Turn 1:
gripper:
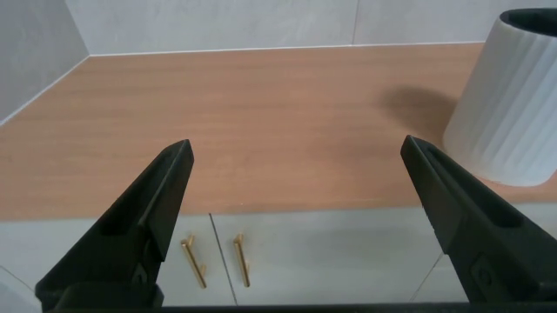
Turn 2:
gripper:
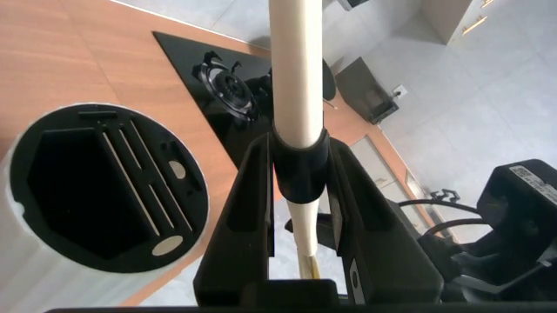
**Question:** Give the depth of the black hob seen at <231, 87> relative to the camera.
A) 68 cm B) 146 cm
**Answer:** A

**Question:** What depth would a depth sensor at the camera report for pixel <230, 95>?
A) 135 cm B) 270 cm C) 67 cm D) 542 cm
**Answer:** C

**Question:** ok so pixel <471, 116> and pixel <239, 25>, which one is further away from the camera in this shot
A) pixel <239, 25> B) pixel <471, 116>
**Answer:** B

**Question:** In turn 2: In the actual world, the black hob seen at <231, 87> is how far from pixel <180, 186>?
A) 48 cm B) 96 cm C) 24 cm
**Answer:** A

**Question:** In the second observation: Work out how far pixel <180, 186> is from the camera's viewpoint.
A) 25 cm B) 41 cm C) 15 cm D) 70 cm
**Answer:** A

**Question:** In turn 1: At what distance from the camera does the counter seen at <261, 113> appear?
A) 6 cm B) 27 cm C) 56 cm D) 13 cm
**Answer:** C

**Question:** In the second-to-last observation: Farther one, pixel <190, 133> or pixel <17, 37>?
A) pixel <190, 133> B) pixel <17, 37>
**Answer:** B

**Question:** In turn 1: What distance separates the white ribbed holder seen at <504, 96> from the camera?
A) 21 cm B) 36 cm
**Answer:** B

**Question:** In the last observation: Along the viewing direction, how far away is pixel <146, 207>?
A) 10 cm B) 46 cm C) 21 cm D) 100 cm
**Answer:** C

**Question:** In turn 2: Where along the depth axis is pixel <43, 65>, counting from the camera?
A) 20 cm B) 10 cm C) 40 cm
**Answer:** C

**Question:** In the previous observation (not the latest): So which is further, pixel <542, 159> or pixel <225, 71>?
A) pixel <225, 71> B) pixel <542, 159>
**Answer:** A

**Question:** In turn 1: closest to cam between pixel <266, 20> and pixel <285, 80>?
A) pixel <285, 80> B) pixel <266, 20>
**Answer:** A

